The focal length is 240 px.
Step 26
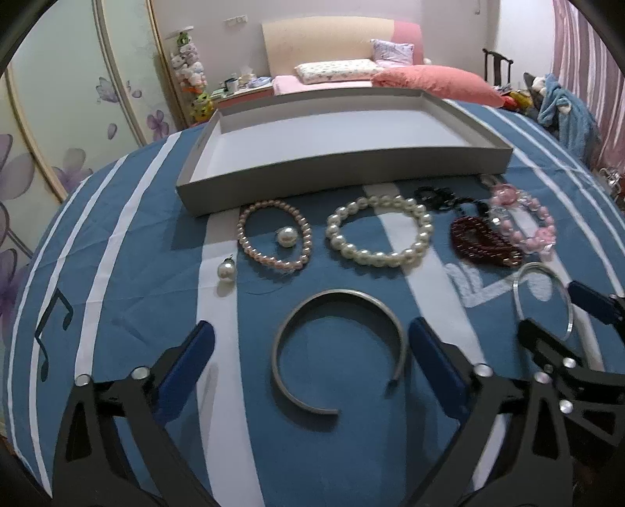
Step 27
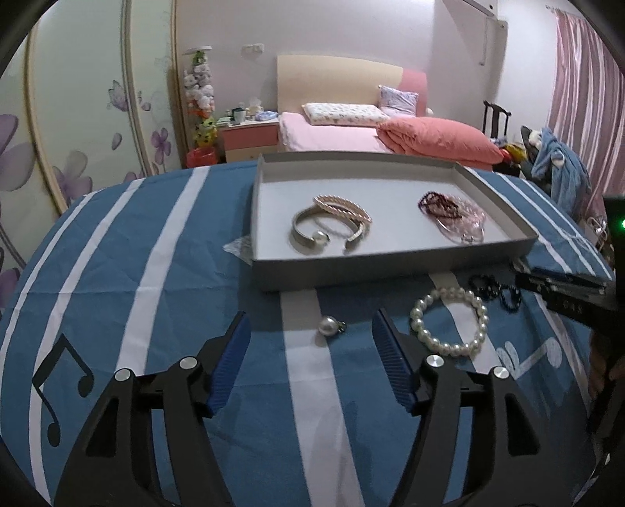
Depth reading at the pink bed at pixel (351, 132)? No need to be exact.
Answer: ~151 cm
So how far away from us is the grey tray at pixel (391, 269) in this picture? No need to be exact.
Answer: ~18 cm
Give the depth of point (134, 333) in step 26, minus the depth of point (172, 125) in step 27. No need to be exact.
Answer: -141 cm
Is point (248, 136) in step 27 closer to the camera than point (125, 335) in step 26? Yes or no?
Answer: no
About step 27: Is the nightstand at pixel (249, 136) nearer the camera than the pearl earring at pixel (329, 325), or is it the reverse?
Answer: the pearl earring
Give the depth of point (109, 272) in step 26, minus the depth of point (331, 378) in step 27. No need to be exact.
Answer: 3 cm
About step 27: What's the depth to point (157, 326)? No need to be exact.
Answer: ~15 cm
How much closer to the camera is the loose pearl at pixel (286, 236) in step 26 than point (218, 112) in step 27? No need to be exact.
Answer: 162 cm
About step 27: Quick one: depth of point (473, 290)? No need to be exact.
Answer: ~18 cm
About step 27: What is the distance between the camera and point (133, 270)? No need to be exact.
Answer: ~19 cm
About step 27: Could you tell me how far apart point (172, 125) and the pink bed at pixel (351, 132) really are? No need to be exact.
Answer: ~143 cm
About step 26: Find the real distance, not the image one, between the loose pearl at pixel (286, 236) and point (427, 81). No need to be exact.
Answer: ~127 cm
